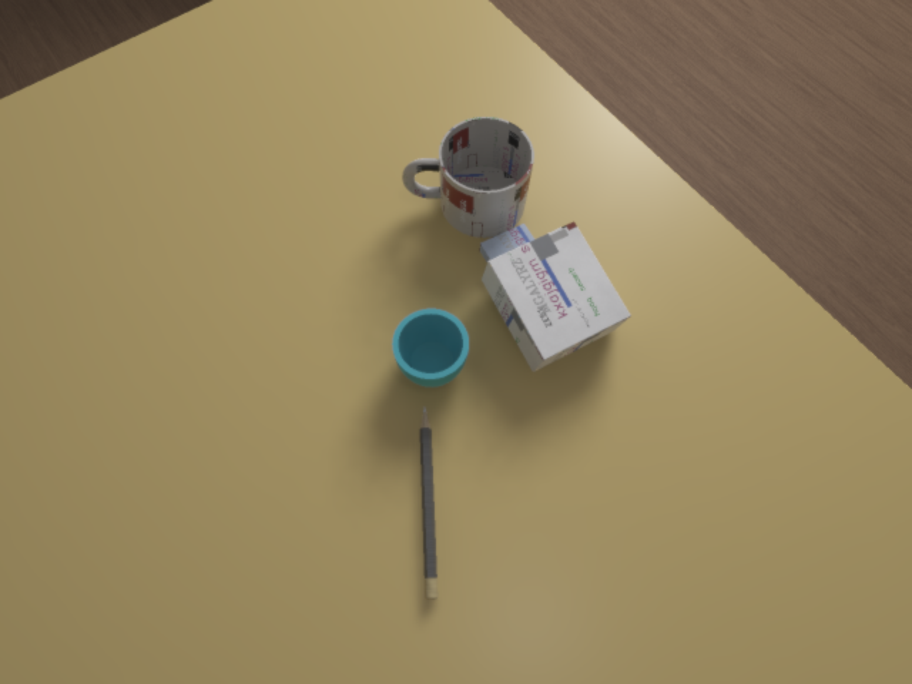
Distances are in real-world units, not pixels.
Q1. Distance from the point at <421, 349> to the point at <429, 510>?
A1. ~4.8 inches.

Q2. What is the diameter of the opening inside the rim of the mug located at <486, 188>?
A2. ~2.7 inches.

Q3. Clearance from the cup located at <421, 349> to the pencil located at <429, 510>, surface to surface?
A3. ~0.6 inches.

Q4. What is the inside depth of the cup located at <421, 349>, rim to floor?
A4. ~1.4 inches.

